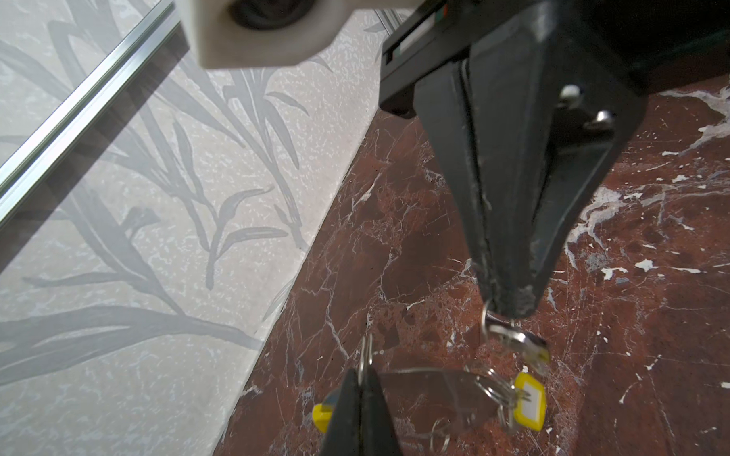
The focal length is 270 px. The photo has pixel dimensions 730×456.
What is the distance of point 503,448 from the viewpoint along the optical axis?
22.7 centimetres

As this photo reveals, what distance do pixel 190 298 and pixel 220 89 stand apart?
0.349 metres

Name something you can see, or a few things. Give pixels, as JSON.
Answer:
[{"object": "yellow-tagged key", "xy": [529, 400]}]

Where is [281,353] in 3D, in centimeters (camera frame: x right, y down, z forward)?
(-14.3, 20.2, 46.5)

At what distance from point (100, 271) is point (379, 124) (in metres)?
0.563

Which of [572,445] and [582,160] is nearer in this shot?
[582,160]

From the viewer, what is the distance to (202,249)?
47.4cm

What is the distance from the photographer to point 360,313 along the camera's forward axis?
396 millimetres

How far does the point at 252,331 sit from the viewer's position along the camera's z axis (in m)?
0.535

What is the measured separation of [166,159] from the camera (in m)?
0.435

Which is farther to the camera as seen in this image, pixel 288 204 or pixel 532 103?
pixel 288 204

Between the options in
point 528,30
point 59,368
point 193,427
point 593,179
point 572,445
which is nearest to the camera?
point 528,30

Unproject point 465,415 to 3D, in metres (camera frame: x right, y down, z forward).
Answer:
(0.093, 0.163, 0.253)

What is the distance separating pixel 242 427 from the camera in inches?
17.27

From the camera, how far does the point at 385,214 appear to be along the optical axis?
46.9cm

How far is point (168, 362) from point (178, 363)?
0.015 meters

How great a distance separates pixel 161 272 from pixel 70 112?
22.8 centimetres

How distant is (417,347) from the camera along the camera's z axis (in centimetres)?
31.7
